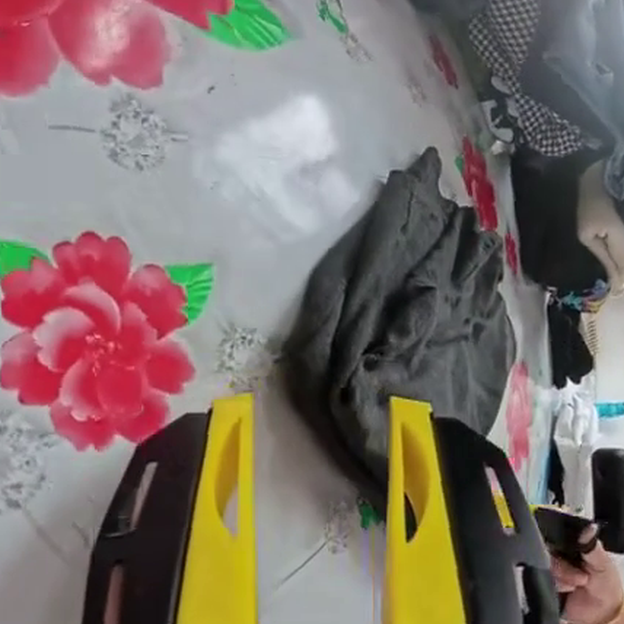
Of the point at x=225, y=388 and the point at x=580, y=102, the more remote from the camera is the point at x=580, y=102.
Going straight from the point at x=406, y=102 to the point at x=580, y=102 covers 297 millimeters.
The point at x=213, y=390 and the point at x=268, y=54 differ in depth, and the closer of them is the point at x=213, y=390.
